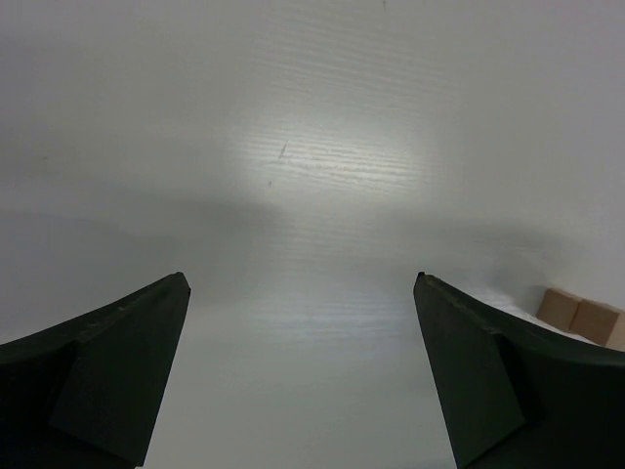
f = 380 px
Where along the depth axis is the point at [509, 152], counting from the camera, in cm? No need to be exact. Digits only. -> 29
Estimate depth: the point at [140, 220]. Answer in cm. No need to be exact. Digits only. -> 21
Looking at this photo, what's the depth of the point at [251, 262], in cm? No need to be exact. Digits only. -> 24
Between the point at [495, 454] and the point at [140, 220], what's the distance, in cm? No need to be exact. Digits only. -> 20
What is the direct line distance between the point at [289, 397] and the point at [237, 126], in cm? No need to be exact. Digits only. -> 19
